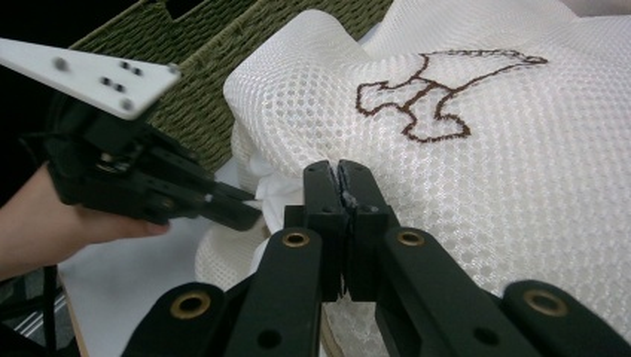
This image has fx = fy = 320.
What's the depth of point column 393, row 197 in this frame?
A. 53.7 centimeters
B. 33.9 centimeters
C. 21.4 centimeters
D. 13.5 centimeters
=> D
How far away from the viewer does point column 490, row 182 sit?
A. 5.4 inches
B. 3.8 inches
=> A
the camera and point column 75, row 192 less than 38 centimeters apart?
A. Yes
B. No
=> A
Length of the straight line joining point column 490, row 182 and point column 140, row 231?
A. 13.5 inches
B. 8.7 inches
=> B
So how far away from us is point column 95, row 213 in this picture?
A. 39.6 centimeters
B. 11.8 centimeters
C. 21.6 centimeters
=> C
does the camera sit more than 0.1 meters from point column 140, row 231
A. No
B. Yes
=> B
